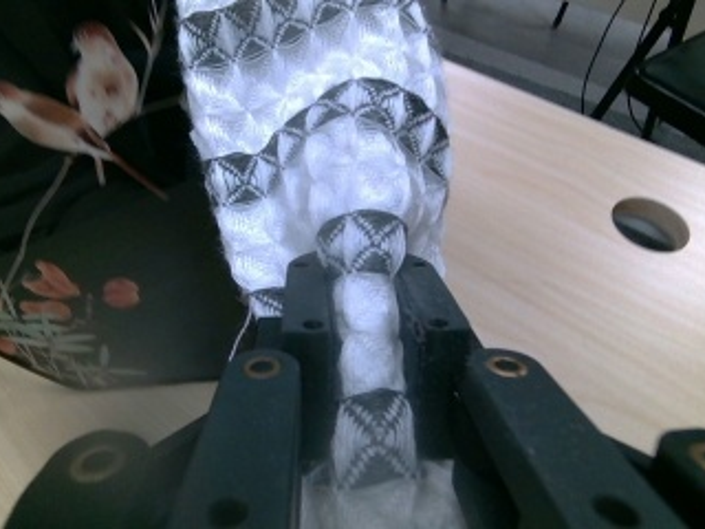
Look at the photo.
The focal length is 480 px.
Would you say the spot at (402, 190) or the spot at (501, 71) is farther from the camera?
spot at (501, 71)
As seen in the photo, which lies farther from the camera: the spot at (670, 307) or the patterned white cloth at (322, 133)?
spot at (670, 307)
Estimate depth: the spot at (681, 67). [metres] Leave out the unit.
0.863
Depth to the spot at (150, 219), please. [metres] Leave out the unit.
0.167
Work out how far the spot at (487, 120) is from the camera's viewpoint. [metres] Leave out the unit.
0.402
If I'm looking through this camera, how far away is the spot at (197, 347), in metres? Leave out the unit.
0.233
how far is the spot at (670, 307) from the patterned white cloth at (322, 133) in real life
[metres] Leave out the unit.
0.295
